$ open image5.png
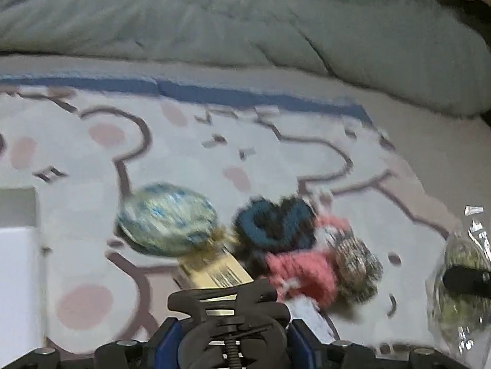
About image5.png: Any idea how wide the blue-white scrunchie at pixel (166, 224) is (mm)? 98 mm
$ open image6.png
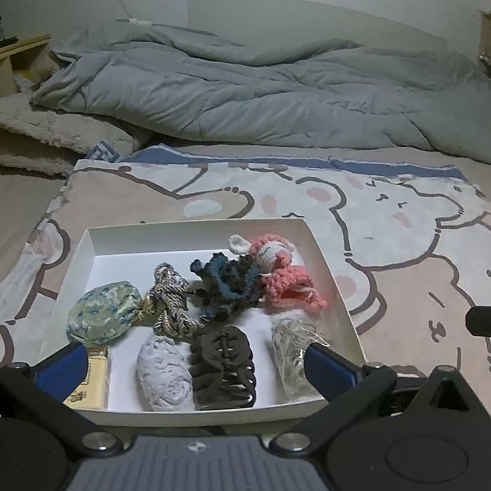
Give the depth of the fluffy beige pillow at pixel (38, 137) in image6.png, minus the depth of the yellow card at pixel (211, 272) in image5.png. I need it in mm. 305 mm
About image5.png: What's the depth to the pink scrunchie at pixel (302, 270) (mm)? 338 mm
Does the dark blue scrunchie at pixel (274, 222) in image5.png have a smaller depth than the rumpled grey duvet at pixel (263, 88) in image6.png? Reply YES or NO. YES
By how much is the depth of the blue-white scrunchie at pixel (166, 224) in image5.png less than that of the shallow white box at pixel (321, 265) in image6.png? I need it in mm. 53 mm
